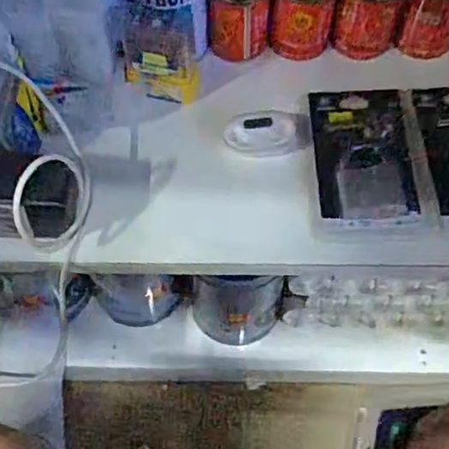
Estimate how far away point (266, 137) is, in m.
0.518
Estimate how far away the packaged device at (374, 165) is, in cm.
50.9
